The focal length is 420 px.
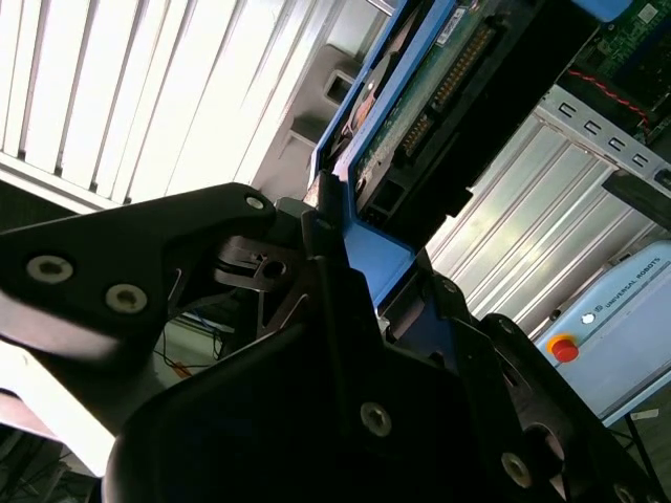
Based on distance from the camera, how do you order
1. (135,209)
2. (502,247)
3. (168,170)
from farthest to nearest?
(502,247), (168,170), (135,209)

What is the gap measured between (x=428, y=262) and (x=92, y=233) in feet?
0.325

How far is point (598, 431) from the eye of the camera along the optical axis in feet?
0.315

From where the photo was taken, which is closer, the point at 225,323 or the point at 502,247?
the point at 502,247

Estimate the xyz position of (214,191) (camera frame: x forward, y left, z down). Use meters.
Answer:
(0.104, 0.030, -0.014)

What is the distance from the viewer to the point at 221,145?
1.467 feet

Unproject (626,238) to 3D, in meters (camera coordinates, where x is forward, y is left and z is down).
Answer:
(0.499, -0.355, -0.013)

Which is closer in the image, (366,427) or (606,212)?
(366,427)

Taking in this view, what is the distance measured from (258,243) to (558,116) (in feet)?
0.784

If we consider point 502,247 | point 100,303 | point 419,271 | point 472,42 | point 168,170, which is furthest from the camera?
point 502,247

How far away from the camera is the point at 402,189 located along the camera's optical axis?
0.418 ft

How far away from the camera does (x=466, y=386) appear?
0.275 feet

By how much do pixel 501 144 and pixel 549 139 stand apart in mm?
378

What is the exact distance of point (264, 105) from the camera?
42.4 cm

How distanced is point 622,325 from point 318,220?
0.566 metres

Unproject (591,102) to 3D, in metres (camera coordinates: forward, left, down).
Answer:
(0.263, -0.165, -0.094)

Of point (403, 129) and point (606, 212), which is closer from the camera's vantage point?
point (403, 129)

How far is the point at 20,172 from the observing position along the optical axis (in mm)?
466

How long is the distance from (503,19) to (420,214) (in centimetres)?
5.6

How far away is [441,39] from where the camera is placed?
4.99 inches

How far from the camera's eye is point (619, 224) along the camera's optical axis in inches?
19.25

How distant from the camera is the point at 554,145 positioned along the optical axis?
1.445ft

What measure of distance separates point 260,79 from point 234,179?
11.4 cm
